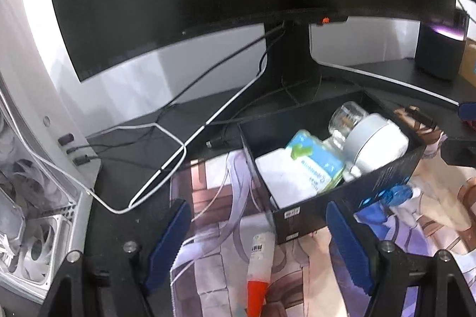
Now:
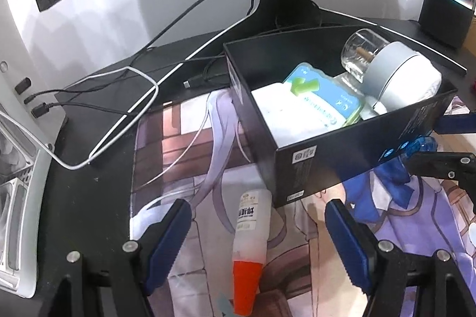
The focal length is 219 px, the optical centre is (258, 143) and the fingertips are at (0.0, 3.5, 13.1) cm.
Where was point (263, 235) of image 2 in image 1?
[268, 264]
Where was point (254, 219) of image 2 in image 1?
[262, 253]
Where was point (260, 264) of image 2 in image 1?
[266, 283]
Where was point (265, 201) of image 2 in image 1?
[270, 240]
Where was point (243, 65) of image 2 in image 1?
[251, 136]
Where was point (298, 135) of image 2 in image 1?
[292, 194]
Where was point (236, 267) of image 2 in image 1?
[249, 285]
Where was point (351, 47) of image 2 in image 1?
[337, 118]
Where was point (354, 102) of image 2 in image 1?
[338, 164]
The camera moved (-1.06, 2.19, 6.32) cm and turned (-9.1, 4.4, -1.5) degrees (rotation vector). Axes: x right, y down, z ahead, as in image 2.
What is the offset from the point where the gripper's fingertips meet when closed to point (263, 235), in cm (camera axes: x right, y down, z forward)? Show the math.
In image 1: (268, 264)
Lens distortion: large, but it mostly cancels out here
Without the rotation = (268, 264) rotated by (9.1, -4.4, 1.5) degrees = (249, 222)
Shift in x = 249 - 263 = -14 px
Pixels from centre = 249 - 258 = -9 px
Depth = (focal length * move right - pixels from centre * move ahead) / shift = (219 * (-1.06) - (-9) * 6.32) / (-14) = (-232.14 - (-56.88)) / (-14) = -175.26 / (-14) = 12.5 cm
Right of the camera ~ 0.3 cm
Down from the camera ~ 5.6 cm
From the fingertips = (right, down, depth) - fingertips = (0.3, 5.6, 12.5) - (0.0, 3.5, 13.1) = (0.3, 2.1, -0.6) cm
Between the fingers? no
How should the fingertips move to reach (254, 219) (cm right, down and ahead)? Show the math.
In image 1: (262, 253)
Lens distortion: large, but it mostly cancels out here
Without the rotation = (262, 253) rotated by (9.1, -4.4, 1.5) degrees = (243, 212)
Shift in x = 243 - 254 = -11 px
Pixels from centre = 243 - 258 = -15 px
Depth = (focal length * move right - pixels from centre * move ahead) / shift = (219 * (-1.06) - (-15) * 6.32) / (-11) = (-232.14 - (-94.8)) / (-11) = -137.34 / (-11) = 12.5 cm
Right of the camera ~ -0.2 cm
Down from the camera ~ 4.6 cm
From the fingertips = (right, down, depth) - fingertips = (-0.2, 4.6, 12.5) - (0.0, 3.5, 13.1) = (-0.2, 1.1, -0.6) cm
Between the fingers? yes
